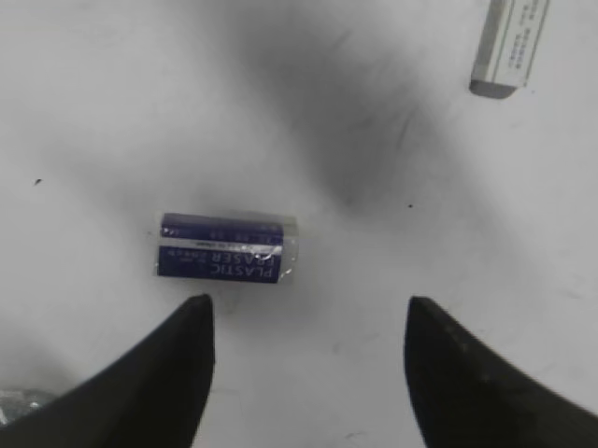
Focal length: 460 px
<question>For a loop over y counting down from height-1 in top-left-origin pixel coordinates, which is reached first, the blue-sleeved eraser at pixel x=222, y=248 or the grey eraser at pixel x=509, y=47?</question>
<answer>The blue-sleeved eraser</answer>
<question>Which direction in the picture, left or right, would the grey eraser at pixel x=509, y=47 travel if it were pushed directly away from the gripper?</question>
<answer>Right</answer>
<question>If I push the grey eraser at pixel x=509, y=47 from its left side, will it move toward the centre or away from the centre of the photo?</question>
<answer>Away from the centre</answer>
